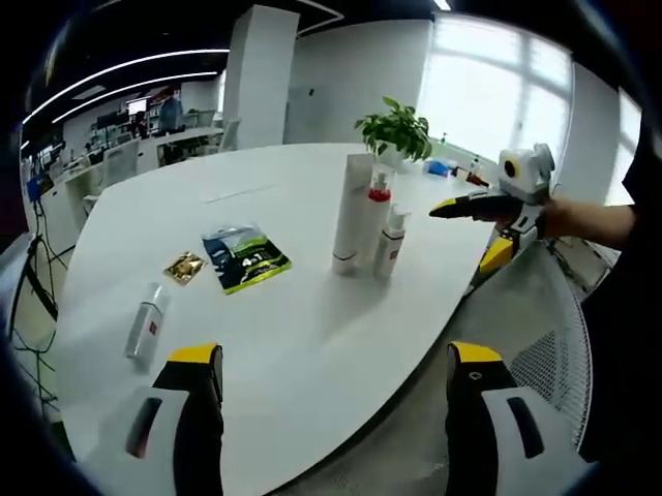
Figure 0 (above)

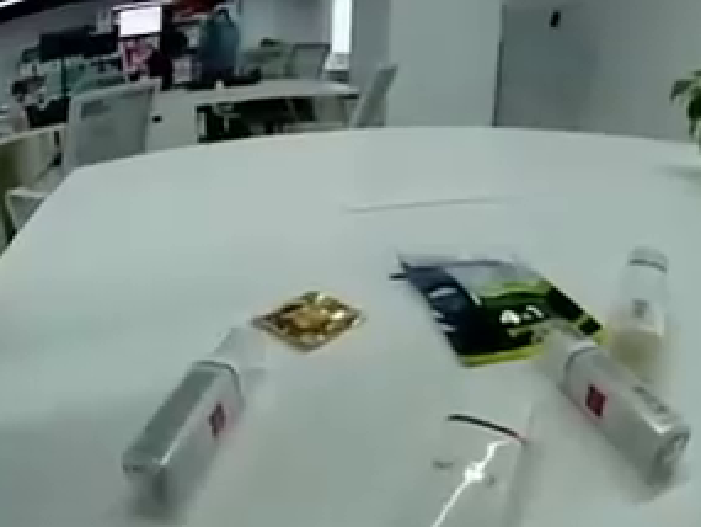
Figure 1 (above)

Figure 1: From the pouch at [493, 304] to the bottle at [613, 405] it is 5.9 in.
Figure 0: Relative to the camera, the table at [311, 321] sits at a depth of 10.7 in.
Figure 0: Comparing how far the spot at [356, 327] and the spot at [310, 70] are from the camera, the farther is the spot at [310, 70].
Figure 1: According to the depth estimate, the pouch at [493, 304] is 15.4 in from the camera.
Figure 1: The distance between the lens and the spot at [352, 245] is 20.6 in.
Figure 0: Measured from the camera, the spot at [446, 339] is 10.9 in away.
